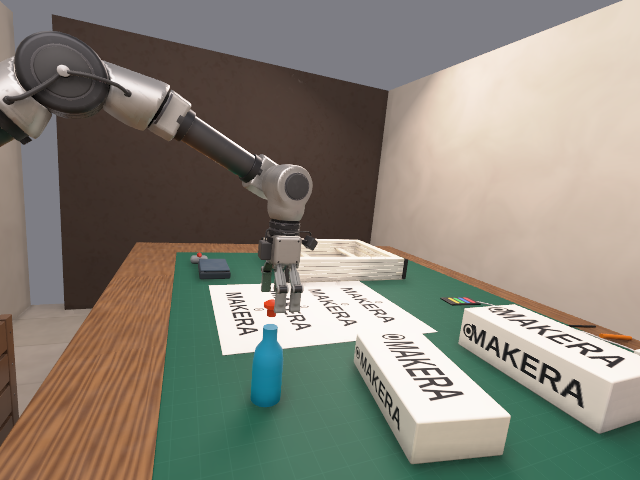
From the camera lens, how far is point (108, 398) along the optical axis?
710mm

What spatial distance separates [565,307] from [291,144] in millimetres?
2438

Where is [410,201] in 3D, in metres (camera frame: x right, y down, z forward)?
(0.828, -0.352, 3.023)

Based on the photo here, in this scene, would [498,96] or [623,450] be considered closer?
[623,450]

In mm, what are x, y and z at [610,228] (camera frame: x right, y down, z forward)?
(1408, -56, 1601)

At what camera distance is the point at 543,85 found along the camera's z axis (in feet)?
6.285

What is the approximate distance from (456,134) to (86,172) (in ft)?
9.436

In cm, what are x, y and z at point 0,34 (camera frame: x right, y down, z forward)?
(-213.4, -137.3, 220.6)

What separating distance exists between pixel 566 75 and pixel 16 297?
3.934m

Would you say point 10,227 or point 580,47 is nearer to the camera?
point 580,47

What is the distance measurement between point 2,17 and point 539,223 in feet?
12.156

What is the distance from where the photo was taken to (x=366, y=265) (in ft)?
5.721

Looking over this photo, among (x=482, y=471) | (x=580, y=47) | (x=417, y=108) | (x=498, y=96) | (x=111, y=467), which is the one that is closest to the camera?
(x=111, y=467)

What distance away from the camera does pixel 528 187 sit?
78.23 inches

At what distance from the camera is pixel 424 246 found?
9.300 ft

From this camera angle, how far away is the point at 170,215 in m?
2.854

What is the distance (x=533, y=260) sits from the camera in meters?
1.950

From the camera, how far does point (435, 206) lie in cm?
272.0

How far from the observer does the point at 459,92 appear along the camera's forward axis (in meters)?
2.505

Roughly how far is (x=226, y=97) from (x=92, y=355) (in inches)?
98.62

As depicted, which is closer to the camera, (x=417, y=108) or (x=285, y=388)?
(x=285, y=388)

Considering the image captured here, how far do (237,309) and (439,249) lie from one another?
1933 mm

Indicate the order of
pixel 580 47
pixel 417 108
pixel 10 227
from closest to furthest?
pixel 580 47, pixel 10 227, pixel 417 108
